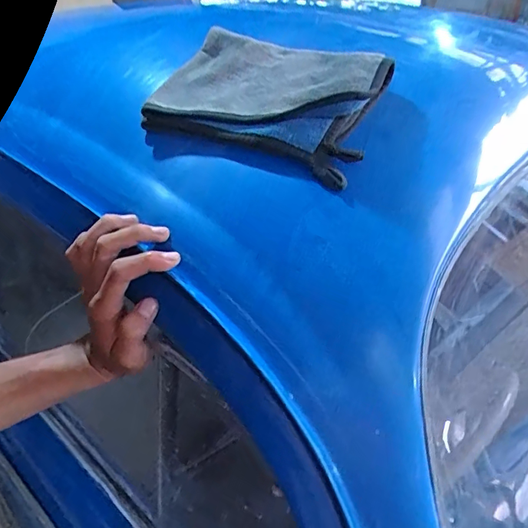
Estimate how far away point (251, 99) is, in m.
0.385
